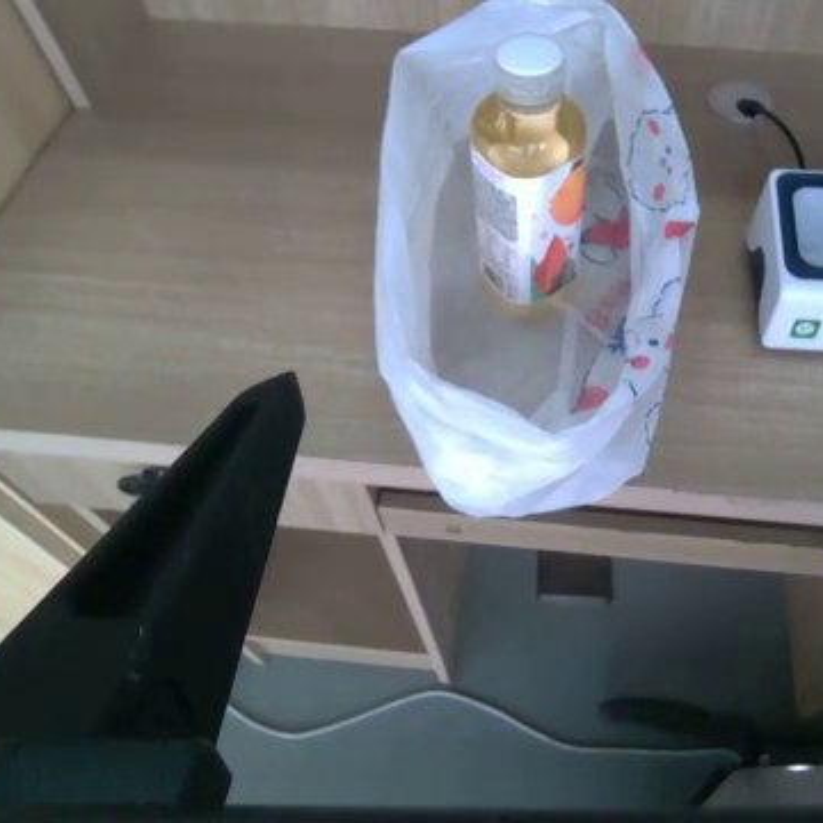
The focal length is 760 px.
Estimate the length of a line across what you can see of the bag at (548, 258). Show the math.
Actual size ≈ 18.0 cm
Opposite edges: (375, 253), (688, 263)
Size in the image = √((688 − 375)² + (263 − 253)²) = 313 px
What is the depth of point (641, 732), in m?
1.010
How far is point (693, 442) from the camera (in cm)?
46.1
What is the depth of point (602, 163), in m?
0.545
